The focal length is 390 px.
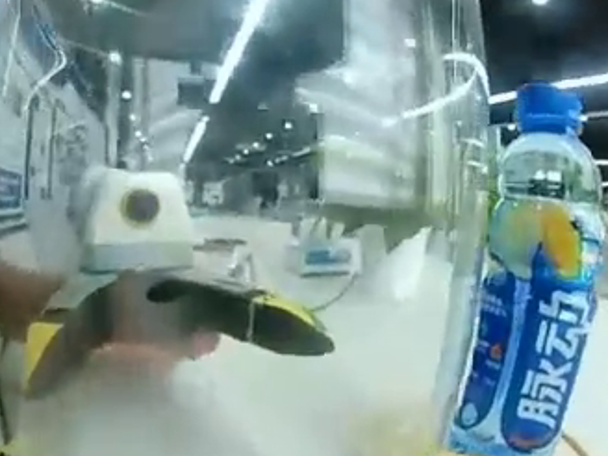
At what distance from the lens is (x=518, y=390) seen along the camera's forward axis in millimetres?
164

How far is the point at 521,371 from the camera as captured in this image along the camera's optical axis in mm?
164

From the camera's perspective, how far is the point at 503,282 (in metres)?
0.180

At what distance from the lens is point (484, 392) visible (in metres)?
0.182

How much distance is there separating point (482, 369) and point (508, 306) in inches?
1.50

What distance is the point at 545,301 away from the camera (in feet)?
0.520

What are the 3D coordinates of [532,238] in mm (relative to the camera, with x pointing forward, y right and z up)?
(165, 110, -2)

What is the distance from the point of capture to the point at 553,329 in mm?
158

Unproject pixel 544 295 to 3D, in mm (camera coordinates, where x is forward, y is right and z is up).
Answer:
(159, 115, -27)

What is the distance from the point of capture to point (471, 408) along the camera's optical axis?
0.188m

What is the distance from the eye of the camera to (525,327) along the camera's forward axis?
0.165m

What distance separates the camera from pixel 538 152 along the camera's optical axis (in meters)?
0.171

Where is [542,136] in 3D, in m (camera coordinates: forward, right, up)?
(0.173, 0.125, 0.049)
